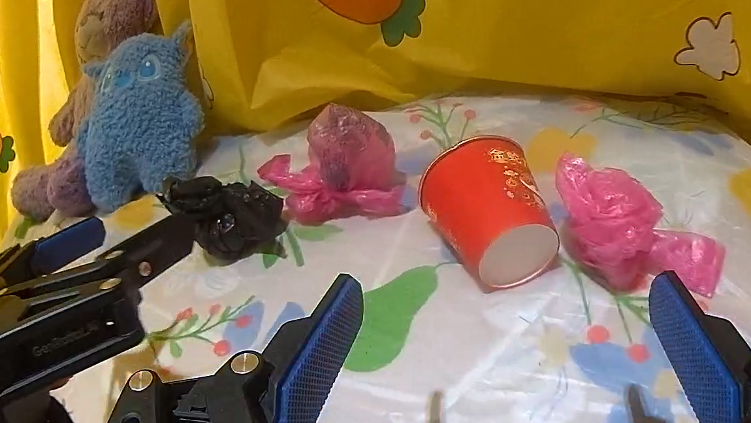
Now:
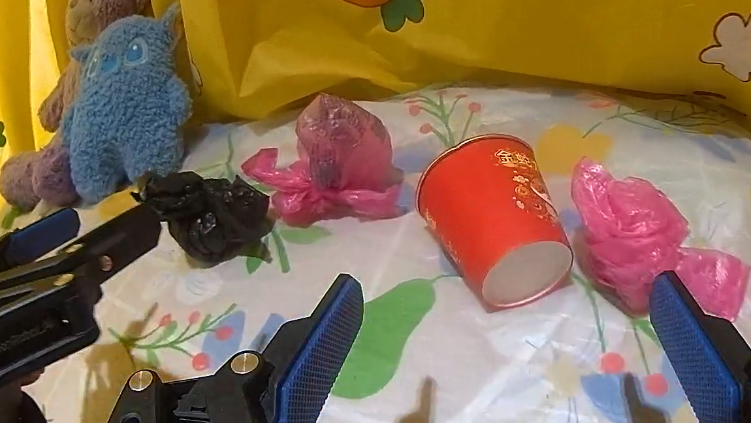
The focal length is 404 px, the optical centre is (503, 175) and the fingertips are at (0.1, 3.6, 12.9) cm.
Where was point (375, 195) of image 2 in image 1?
[381, 194]
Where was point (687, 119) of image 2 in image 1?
[669, 118]
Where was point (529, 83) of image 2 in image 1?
[520, 91]
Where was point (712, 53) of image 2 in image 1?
[685, 55]
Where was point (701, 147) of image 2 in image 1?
[680, 143]
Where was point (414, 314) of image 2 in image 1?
[418, 297]
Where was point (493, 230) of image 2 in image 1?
[487, 218]
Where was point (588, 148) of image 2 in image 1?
[574, 147]
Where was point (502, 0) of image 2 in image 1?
[492, 15]
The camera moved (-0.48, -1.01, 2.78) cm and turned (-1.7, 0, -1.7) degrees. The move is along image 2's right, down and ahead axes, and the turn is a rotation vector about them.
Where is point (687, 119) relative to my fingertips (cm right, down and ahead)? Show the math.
Match in image 1: (669, 118)
Lens distortion: too large to triangulate
Estimated depth: about 32.6 cm
Right of the camera: about 16.2 cm
Down from the camera: about -5.0 cm
From the fingertips = (right, down, depth) - fingertips = (16.2, -5.0, 32.6) - (0.1, 3.6, 12.9) = (16.1, -8.6, 19.7) cm
If I closed now, would that point be between the fingertips? no
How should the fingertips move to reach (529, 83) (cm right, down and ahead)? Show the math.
Match in image 1: (520, 91)
Lens distortion: small
With the camera's turn undone = (520, 91) rotated by (1.7, 0, 1.7) degrees = (523, 79)
Shift in x = 523 - 529 = -6 px, too small to triangulate
Estimated depth: about 36.6 cm
Right of the camera: about 2.4 cm
Down from the camera: about -8.5 cm
From the fingertips = (right, down, depth) - fingertips = (2.4, -8.5, 36.6) - (0.1, 3.6, 12.9) = (2.3, -12.1, 23.7) cm
If I closed now, would that point be between the fingertips? no
